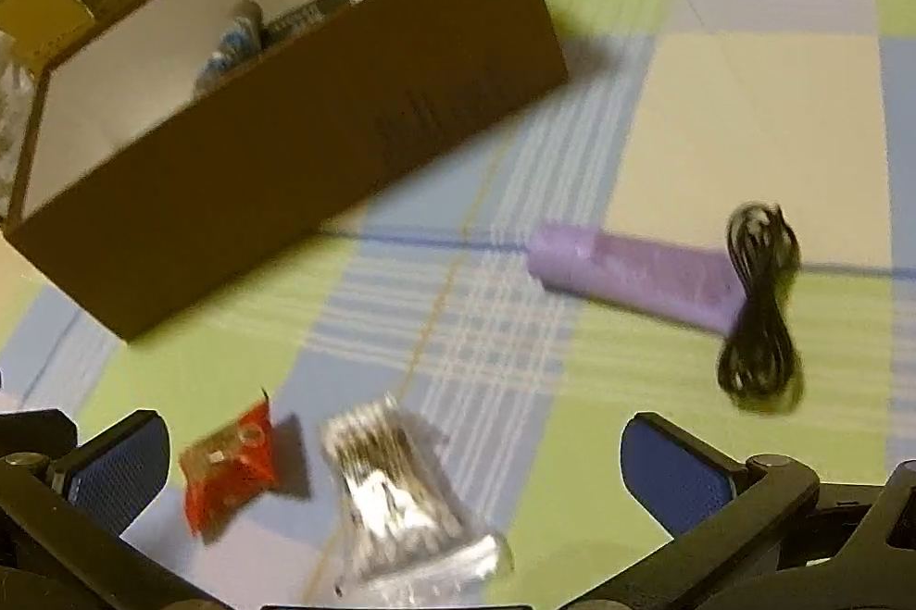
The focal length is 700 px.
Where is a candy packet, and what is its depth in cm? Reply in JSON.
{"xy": [226, 467], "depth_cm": 31.3}
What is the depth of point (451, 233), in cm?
38.6
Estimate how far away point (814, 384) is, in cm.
24.7
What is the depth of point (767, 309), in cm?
26.1
